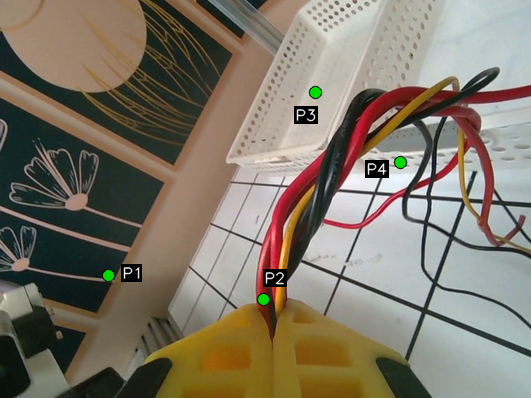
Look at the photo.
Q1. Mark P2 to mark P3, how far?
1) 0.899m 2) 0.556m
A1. 2) 0.556m

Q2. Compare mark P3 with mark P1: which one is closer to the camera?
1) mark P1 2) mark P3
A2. 2) mark P3

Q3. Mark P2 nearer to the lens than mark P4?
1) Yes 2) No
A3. 1) Yes

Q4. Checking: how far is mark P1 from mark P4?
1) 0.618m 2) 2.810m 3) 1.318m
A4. 1) 0.618m

